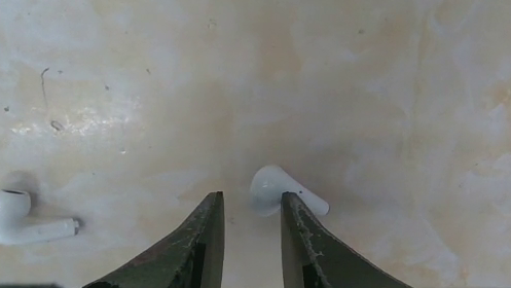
How far are the pincers' tips from the white earbud located at (5, 224)? Report lengths in cm.
8.2 cm
